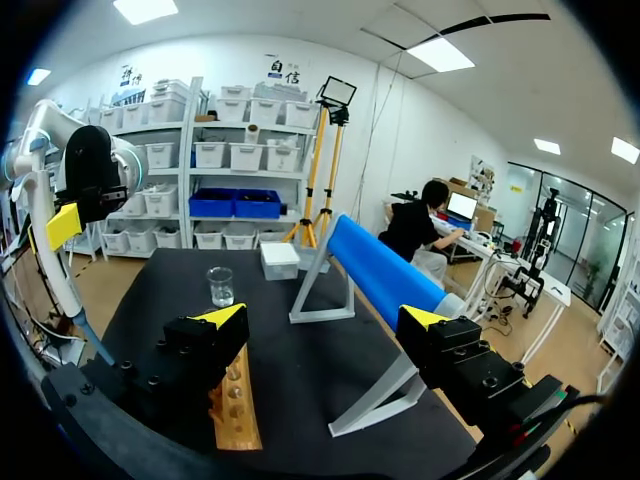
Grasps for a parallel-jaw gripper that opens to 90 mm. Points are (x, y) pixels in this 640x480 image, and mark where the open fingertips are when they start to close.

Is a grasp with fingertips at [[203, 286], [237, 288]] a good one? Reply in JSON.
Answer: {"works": true}

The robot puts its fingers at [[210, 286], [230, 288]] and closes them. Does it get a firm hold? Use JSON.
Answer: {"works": false, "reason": "too_narrow"}

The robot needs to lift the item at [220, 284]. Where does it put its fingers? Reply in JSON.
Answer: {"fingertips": [[204, 286], [237, 283]]}

